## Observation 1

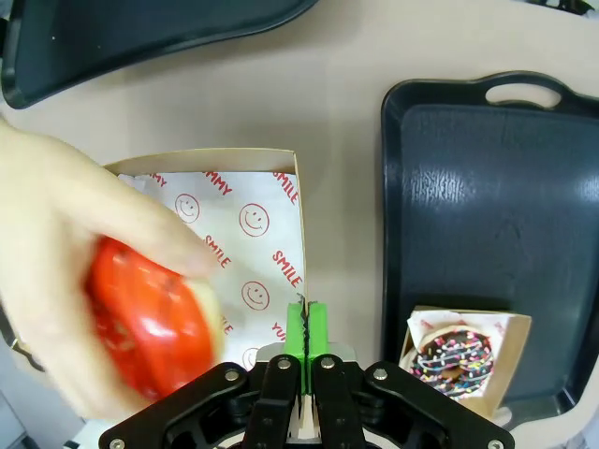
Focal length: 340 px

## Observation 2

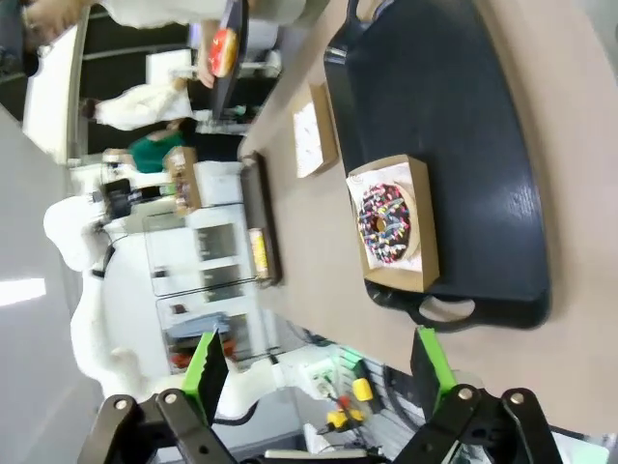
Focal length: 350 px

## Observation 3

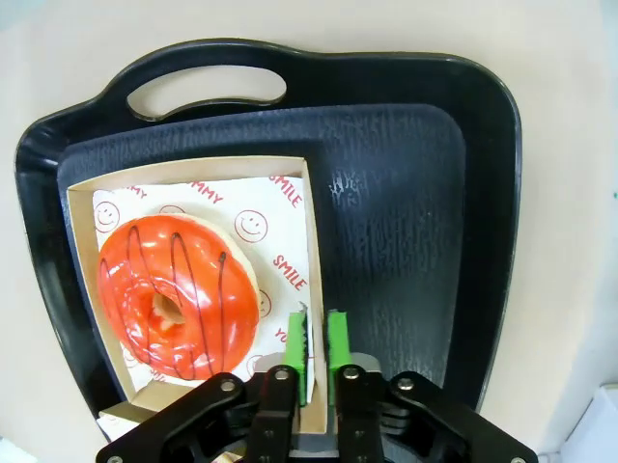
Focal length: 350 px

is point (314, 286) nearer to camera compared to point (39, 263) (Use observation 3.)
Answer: yes
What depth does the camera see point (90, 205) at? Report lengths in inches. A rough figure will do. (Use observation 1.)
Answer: 4
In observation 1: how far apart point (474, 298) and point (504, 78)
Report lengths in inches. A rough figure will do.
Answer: 9
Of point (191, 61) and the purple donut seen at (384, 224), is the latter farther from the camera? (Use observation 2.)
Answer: no
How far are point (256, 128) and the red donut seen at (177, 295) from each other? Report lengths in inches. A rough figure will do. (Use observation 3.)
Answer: 3
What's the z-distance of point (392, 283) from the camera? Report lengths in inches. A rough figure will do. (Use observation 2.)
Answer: 16
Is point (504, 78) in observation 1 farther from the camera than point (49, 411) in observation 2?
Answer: no
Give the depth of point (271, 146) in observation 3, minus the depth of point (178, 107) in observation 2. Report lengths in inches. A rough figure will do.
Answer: -80
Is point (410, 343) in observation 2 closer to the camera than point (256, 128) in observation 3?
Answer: no
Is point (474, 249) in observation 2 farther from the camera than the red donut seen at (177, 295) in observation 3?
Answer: yes
